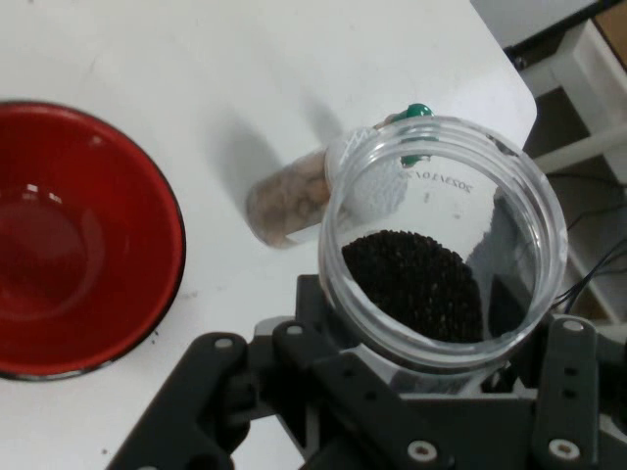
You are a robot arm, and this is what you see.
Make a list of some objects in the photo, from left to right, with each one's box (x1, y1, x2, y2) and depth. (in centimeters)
- red bowl: [0, 102, 185, 378], 38.9 cm
- bottle of brown nuts: [246, 104, 432, 248], 44.4 cm

